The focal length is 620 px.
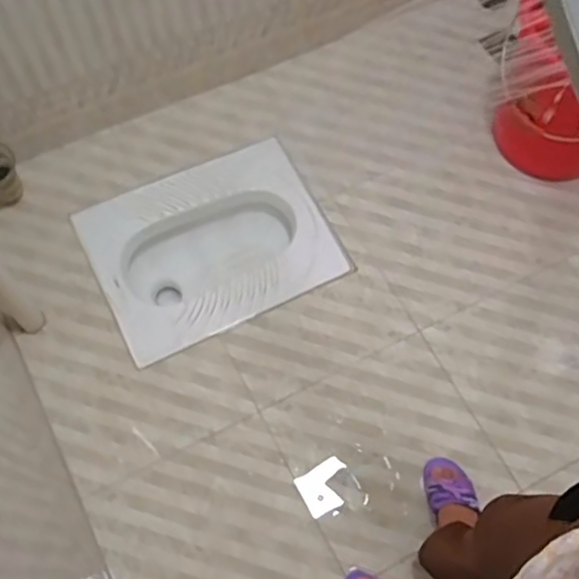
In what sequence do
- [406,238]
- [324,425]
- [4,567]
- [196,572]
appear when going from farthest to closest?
[406,238], [324,425], [196,572], [4,567]

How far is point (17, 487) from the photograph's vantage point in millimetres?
948

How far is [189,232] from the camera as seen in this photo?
5.293 feet

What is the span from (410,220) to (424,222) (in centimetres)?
3.6

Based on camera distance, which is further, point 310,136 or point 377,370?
point 310,136

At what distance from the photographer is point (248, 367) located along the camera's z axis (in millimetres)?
1379

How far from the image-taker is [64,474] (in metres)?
1.21

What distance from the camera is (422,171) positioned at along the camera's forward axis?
1.65 meters

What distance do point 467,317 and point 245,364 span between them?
0.52m

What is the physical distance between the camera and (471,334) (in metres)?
1.42

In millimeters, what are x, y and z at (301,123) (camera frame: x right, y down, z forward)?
(33, -426, 1715)

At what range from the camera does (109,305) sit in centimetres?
144.9

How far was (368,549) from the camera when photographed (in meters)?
1.20

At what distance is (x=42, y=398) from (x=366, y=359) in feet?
2.38

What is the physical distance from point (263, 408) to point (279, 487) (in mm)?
177

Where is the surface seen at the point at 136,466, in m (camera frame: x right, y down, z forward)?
(-0.322, 0.376, 1.285)

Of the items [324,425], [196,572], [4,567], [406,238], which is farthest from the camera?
[406,238]

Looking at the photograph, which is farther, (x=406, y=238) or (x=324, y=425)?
(x=406, y=238)

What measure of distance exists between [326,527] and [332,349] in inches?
15.55

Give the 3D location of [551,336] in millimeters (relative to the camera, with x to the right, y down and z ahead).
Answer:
(595, 112, 1410)

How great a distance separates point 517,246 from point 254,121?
0.74 metres

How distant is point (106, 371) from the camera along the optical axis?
138.3 centimetres

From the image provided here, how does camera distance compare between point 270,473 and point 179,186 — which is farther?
point 179,186
